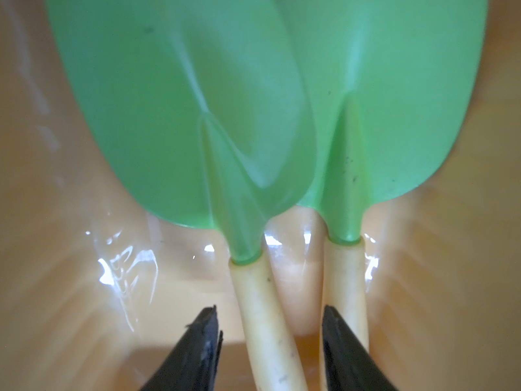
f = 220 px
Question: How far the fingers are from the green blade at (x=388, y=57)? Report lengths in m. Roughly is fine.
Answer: About 0.10 m

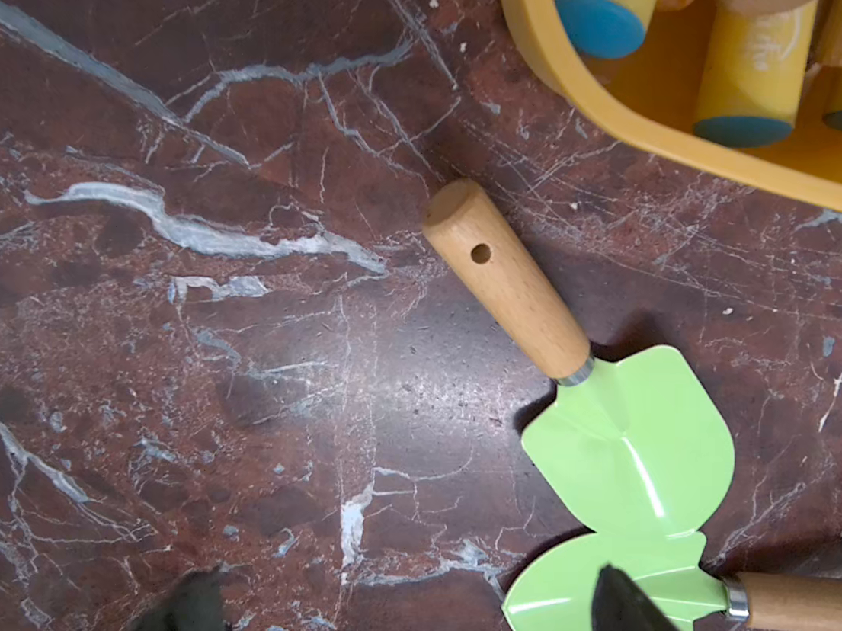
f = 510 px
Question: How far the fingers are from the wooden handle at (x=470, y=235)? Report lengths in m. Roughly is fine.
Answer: About 0.09 m

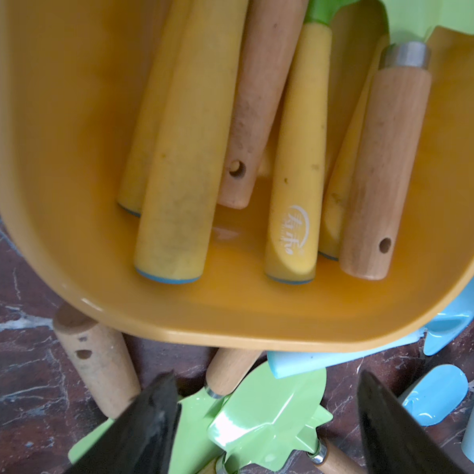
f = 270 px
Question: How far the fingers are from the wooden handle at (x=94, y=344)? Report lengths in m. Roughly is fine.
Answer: About 0.08 m

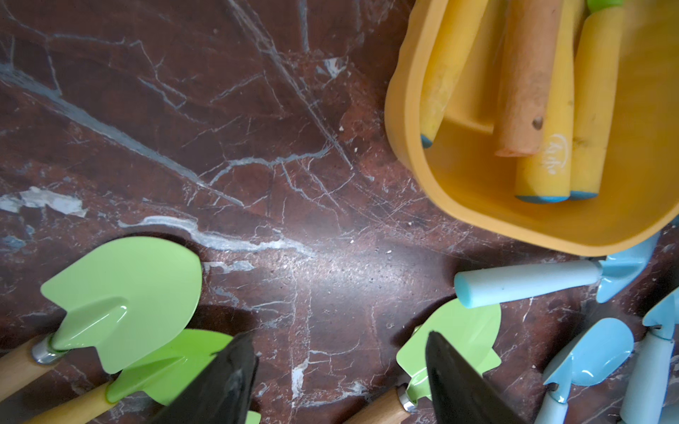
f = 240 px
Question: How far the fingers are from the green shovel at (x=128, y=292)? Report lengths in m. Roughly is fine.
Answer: About 0.16 m

